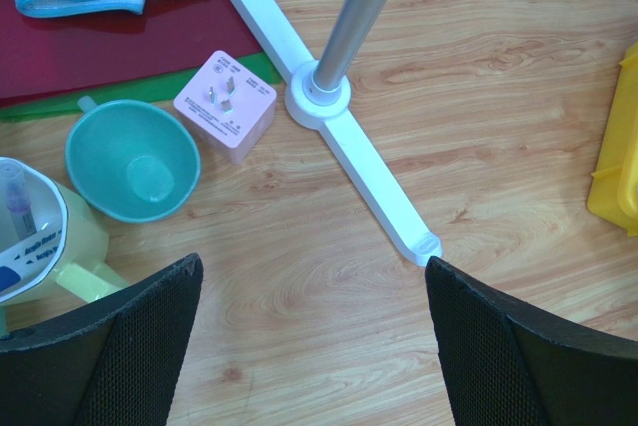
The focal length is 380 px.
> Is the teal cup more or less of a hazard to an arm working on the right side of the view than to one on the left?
less
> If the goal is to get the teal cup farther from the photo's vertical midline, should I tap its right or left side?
right
